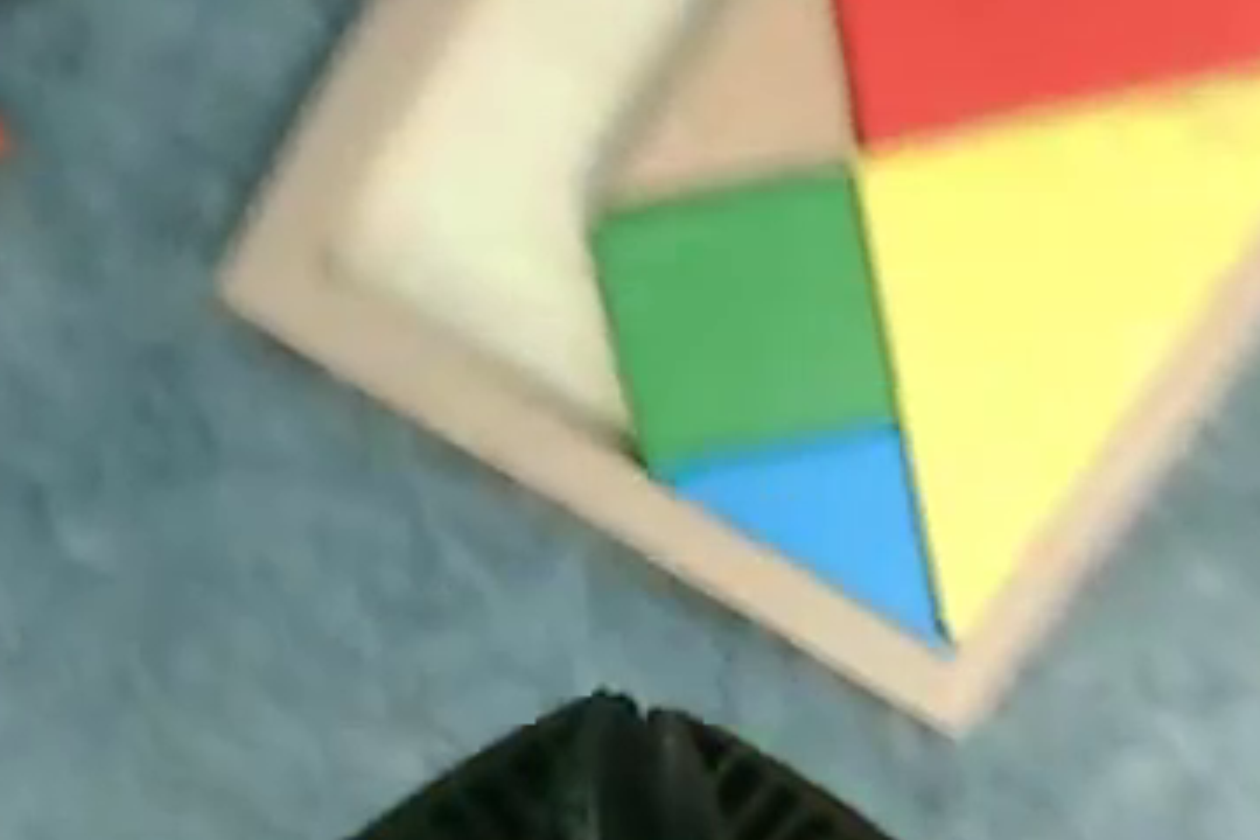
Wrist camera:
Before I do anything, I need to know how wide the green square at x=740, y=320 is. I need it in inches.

Maybe 1.4 in.

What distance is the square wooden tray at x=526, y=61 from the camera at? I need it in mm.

It's roughly 207 mm from the lens.

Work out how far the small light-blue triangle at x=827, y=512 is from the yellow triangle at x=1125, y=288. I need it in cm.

About 5.0 cm apart.

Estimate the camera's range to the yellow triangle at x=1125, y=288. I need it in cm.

Roughly 20.8 cm.

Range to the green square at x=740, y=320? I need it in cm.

About 20.9 cm.

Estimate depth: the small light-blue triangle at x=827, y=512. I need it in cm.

Maybe 21.7 cm.

